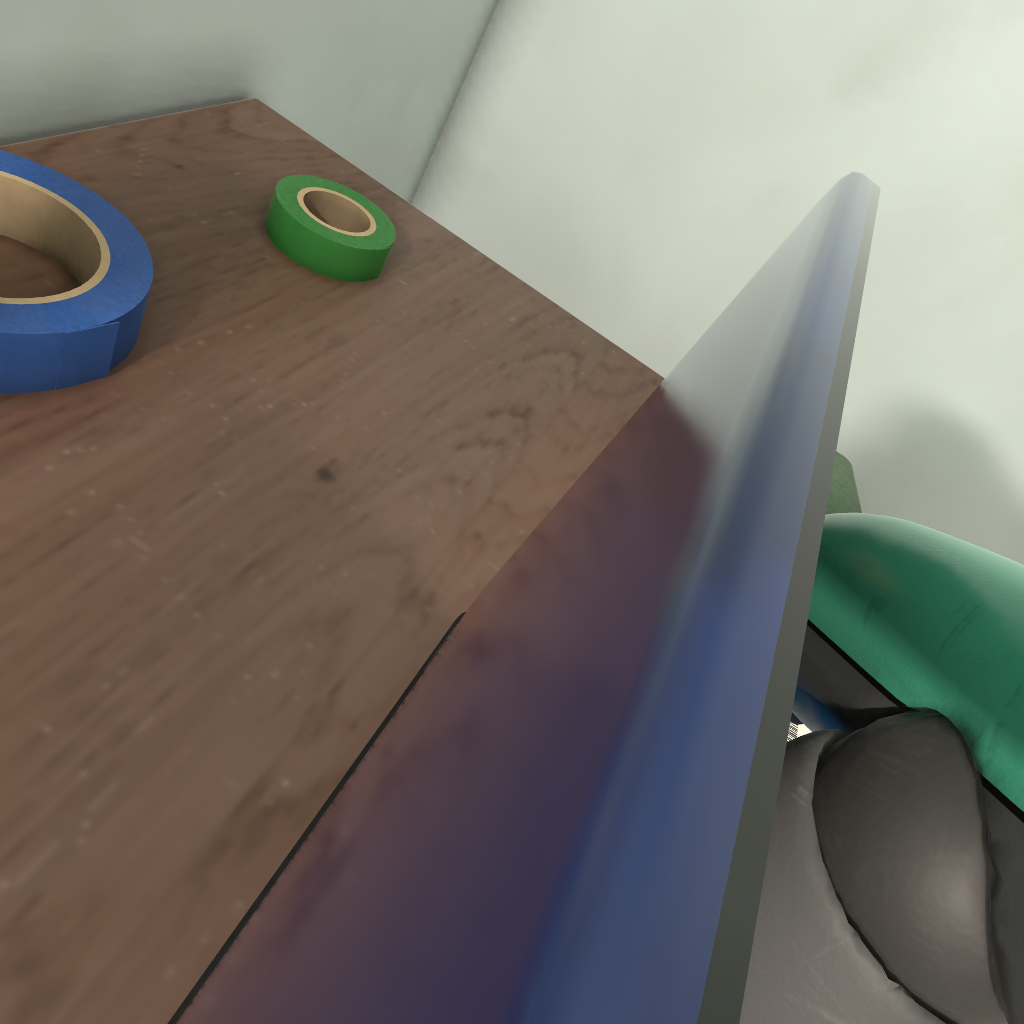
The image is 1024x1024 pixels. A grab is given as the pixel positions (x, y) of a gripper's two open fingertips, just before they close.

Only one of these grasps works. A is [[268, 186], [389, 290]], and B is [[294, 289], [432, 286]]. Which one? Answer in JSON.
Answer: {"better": "A", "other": "slips"}

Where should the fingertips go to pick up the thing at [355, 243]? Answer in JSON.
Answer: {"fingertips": [[246, 200], [403, 270]]}

